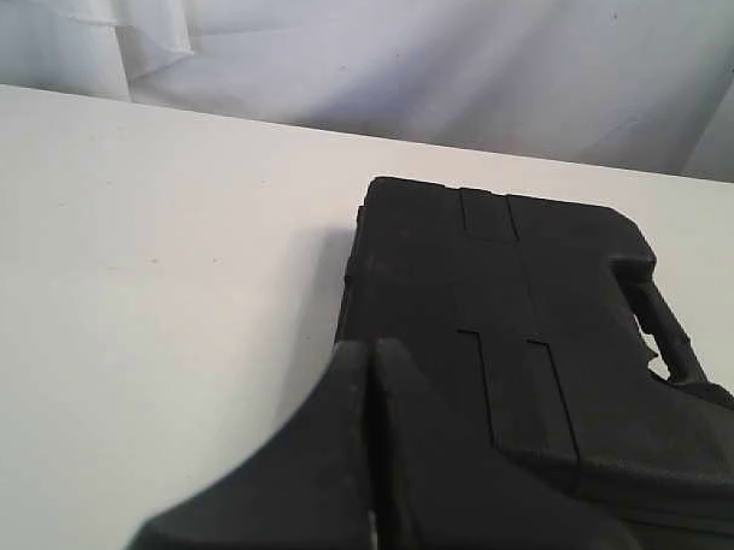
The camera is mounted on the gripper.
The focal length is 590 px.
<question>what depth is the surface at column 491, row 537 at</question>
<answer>I'd estimate 2.1 inches.</answer>
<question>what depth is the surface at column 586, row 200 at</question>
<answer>I'd estimate 23.9 inches.</answer>
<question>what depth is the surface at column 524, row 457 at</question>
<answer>I'd estimate 9.1 inches.</answer>
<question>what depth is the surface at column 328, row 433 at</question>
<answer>I'd estimate 3.2 inches.</answer>
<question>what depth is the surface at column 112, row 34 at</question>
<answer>I'd estimate 29.7 inches.</answer>
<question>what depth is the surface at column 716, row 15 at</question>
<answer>I'd estimate 28.7 inches.</answer>
